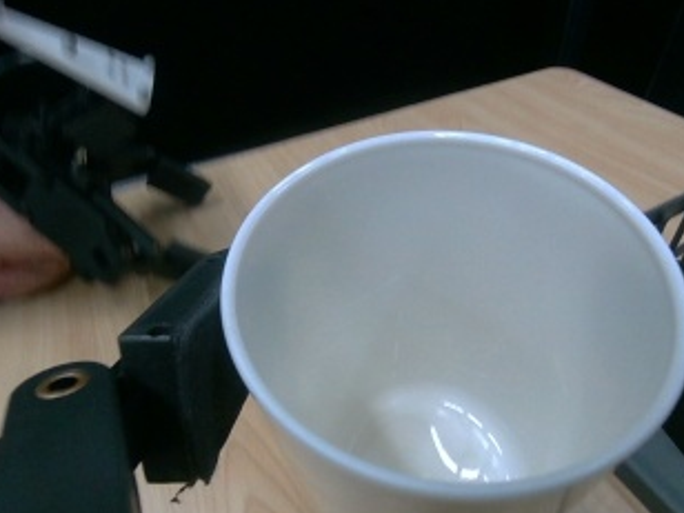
So how far away from us is the surface at [658, 58] in this picture? 112.8 cm.
does the white paper cup @ [460, 320] exceed 28 cm in distance from the camera
(yes/no) No.
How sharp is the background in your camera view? Blurry and out of focus.
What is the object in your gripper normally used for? It is normally used for holding drinks.
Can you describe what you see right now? An empty white cup is held between black gripper fingers above a light wooden table, with a blurry black mechanical device and part of a hand at the left.
